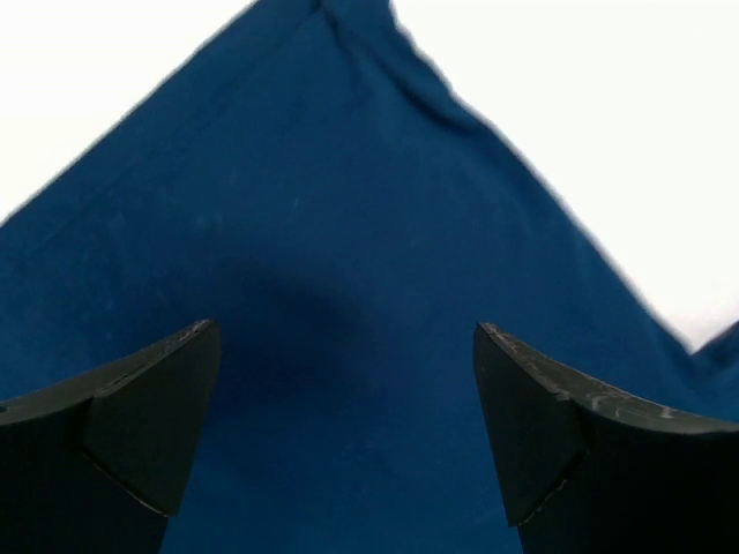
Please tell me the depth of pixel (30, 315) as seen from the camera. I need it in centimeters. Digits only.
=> 26.1
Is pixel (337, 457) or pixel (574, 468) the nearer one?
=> pixel (574, 468)
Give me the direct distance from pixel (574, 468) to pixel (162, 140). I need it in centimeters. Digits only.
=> 25.8
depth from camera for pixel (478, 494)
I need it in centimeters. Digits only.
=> 31.0
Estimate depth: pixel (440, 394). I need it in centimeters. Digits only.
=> 29.9
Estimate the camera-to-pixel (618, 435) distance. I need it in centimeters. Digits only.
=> 6.4
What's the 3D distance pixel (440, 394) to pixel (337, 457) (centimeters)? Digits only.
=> 7.9
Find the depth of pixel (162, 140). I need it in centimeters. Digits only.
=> 25.5
